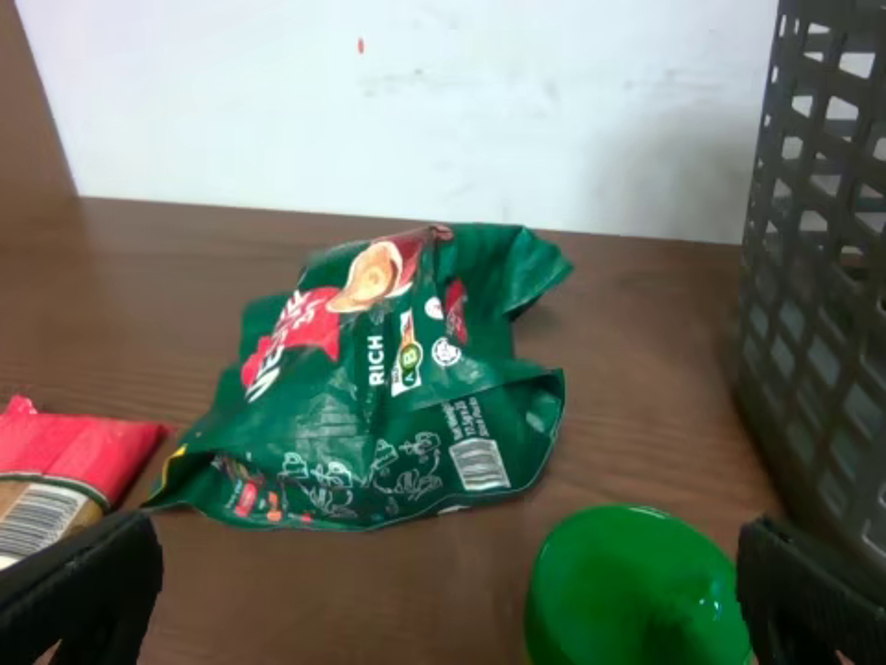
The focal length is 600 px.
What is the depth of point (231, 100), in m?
0.60
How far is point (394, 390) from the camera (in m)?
0.27
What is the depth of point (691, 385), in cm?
40.0
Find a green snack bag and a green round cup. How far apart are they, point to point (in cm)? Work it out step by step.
Green snack bag: at (379, 423), depth ≈ 27.2 cm
Green round cup: at (634, 603), depth ≈ 18.0 cm
Offset in the image plane ≈ 9.6 cm
Depth offset = 27.2 − 18.0 = 9.2 cm
Total distance = √(offset in the image plane² + depth offset²) = √(9.6² + 9.2²) = 13.3 cm
